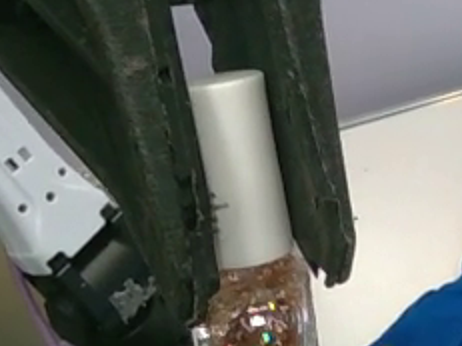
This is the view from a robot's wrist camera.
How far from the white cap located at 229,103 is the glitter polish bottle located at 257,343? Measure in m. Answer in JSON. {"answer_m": 0.04}
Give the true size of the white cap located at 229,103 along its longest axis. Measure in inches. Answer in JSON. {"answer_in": 1}
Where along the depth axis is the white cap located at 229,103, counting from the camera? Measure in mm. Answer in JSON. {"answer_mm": 114}
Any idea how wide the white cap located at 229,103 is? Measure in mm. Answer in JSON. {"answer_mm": 11}
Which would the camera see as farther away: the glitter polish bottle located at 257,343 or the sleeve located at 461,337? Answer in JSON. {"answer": "sleeve"}
